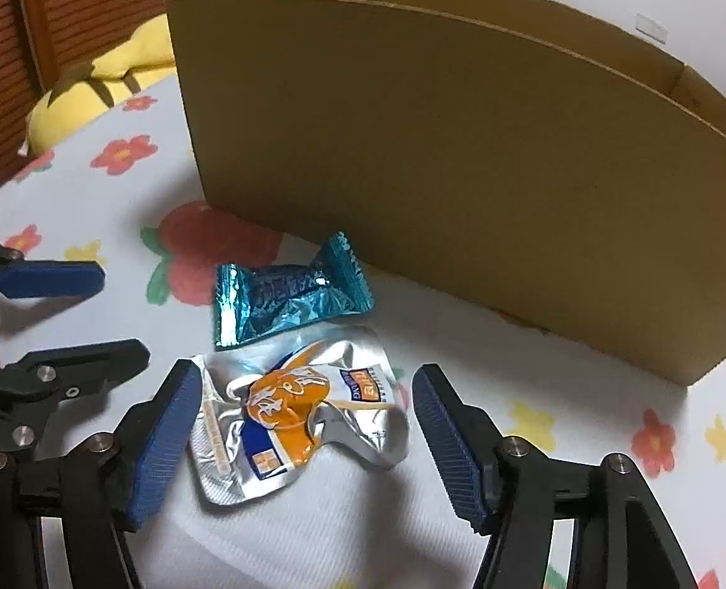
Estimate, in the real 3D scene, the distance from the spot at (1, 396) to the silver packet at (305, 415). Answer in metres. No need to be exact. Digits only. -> 0.10
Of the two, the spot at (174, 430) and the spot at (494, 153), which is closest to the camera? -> spot at (174, 430)
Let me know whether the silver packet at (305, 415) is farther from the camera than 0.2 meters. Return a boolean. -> false
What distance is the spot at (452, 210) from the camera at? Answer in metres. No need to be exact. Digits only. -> 0.14
